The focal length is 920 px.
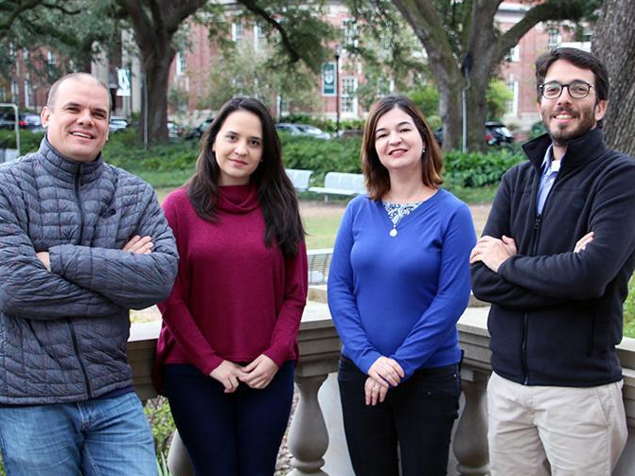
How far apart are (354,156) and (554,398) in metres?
25.2

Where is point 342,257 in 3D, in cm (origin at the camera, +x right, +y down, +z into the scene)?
(9, 7, 341)

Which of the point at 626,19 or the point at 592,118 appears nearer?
the point at 592,118

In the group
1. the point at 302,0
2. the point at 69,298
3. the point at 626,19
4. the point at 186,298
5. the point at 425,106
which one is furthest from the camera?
the point at 425,106

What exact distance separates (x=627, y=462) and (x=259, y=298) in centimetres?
136

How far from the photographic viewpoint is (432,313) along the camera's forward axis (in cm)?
317

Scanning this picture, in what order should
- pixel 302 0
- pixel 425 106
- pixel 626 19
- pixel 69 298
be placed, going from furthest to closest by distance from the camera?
pixel 425 106 > pixel 302 0 > pixel 626 19 > pixel 69 298

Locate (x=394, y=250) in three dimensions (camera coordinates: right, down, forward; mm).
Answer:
(271, 44, 3254)

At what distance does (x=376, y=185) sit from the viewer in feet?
11.5

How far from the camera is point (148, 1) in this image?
34.7 m

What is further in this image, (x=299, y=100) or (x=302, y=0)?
(x=299, y=100)

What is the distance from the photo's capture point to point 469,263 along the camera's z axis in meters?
3.23

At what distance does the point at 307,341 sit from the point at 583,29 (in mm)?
33603

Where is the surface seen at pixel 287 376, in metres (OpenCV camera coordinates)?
(-0.11, 0.49, 3.28)

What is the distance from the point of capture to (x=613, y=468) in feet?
10.2

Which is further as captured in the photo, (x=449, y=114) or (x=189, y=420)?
(x=449, y=114)

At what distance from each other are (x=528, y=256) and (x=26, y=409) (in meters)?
1.61

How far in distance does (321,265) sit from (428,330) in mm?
7672

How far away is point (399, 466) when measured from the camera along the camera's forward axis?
3855 mm

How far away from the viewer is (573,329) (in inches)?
113

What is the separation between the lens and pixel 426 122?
341 centimetres

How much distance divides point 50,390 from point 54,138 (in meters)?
0.79

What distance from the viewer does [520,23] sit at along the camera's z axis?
31570mm
